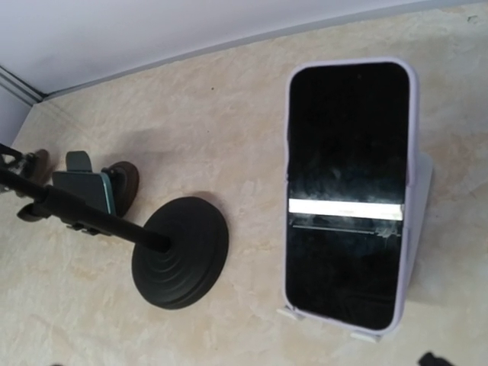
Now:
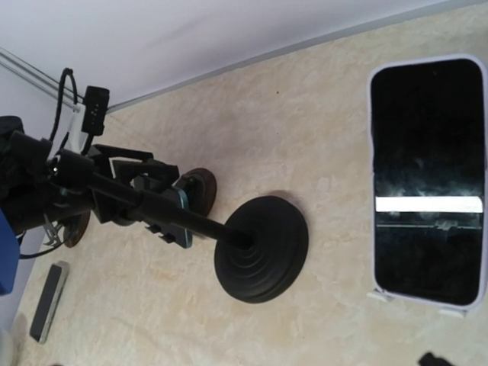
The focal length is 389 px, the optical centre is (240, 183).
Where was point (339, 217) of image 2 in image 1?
[261, 224]
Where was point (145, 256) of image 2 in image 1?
[67, 252]
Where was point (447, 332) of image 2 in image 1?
[364, 354]
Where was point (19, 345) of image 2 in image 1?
out of view
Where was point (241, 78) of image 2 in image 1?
[178, 72]
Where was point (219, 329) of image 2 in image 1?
[133, 333]
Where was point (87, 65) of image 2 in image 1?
[26, 48]
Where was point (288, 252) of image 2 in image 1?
[205, 258]
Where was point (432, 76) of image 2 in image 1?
[356, 79]
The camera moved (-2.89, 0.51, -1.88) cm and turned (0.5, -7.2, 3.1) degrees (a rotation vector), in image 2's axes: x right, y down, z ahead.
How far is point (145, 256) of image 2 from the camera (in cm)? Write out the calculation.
Same point in image 1: (67, 252)
Lens distortion: too large to triangulate
Depth by eye ≈ 53.5 cm
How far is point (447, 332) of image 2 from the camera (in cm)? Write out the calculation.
Same point in image 1: (364, 354)
Lens distortion: too large to triangulate
Depth by eye ≈ 24.9 cm
